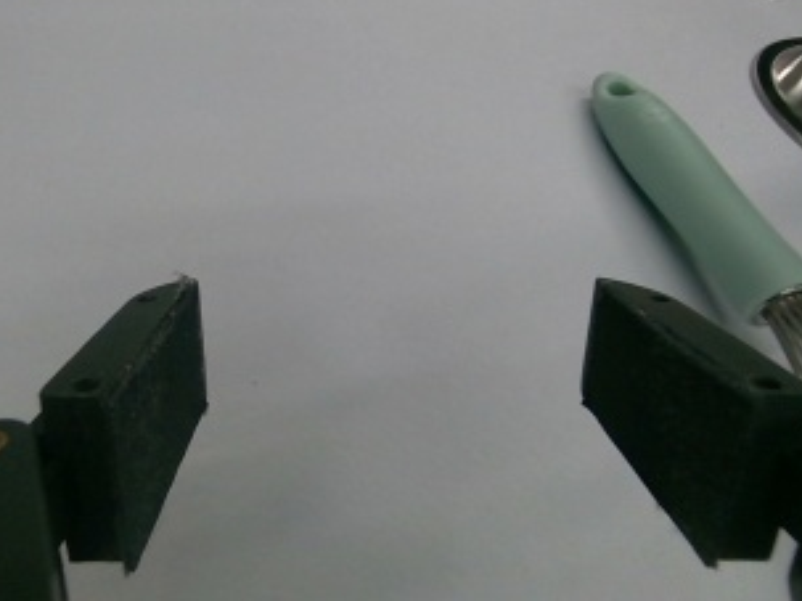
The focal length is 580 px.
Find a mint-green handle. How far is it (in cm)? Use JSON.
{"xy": [750, 266], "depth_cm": 17.0}
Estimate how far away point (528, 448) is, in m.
0.15
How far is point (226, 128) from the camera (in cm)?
21.1
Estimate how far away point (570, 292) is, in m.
0.18
